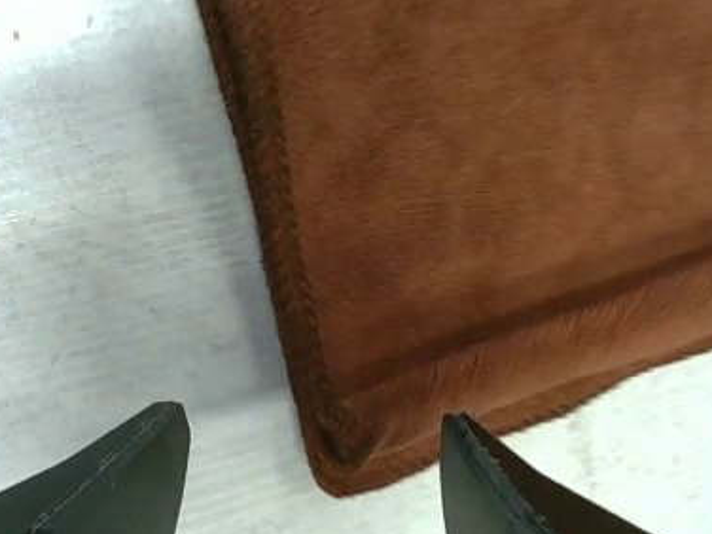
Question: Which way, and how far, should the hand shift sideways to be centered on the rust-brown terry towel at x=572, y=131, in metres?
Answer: Right 0.06 metres.

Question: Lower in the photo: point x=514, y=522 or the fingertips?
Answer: Point x=514, y=522.

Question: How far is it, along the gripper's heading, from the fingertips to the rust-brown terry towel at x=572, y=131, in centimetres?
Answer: 8 centimetres.

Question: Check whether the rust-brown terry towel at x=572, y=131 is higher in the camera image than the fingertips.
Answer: Yes.

